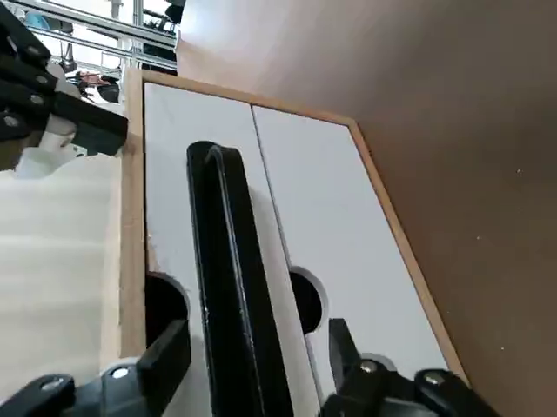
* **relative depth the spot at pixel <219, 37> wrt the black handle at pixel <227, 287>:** 60 cm
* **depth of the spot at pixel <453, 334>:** 23 cm
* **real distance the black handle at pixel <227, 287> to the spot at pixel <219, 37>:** 74 cm
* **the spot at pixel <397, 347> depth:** 21 cm
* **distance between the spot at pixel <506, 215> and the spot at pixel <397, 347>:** 11 cm
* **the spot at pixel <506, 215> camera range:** 21 cm
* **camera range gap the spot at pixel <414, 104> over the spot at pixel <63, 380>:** 17 cm
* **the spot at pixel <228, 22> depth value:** 72 cm
